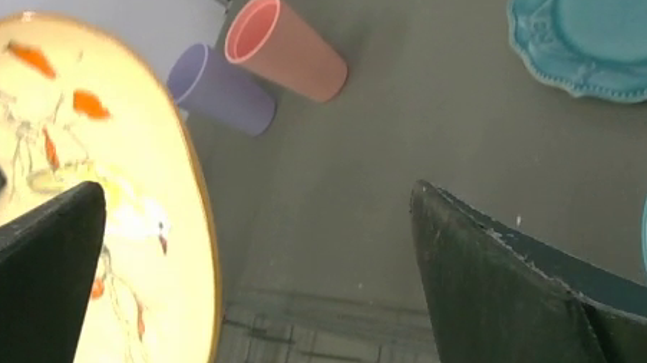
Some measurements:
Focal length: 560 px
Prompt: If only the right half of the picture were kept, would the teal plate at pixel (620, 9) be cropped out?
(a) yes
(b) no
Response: b

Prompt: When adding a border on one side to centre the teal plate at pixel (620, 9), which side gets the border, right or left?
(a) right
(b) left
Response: a

